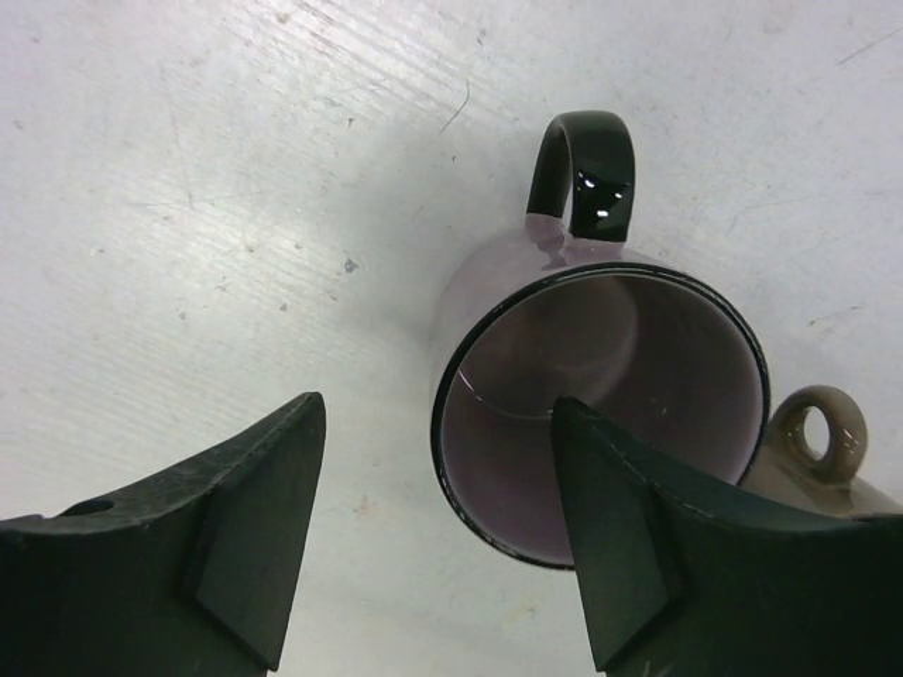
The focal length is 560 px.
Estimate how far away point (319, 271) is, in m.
0.212
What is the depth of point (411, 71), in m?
0.190
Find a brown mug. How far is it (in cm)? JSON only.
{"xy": [800, 478], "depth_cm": 17.2}
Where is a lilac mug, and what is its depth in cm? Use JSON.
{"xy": [553, 310], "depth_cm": 21.6}
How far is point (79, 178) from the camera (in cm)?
19.7
